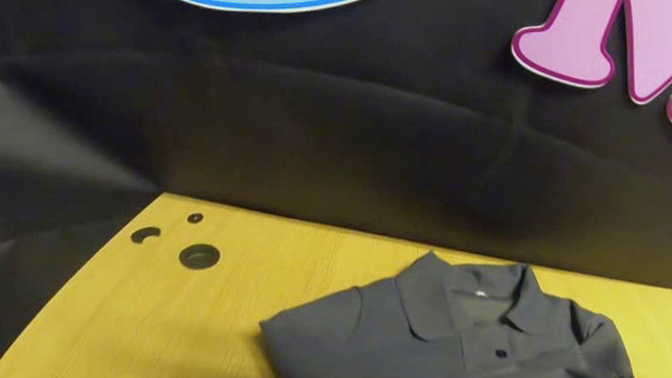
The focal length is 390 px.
camera range to the point at column 141, row 363:
30 cm
camera range to the grey polo shirt located at column 477, row 351:
37 cm
camera range to the wooden table located at column 119, row 375:
28 cm
camera range to the point at column 179, row 147:
49 cm
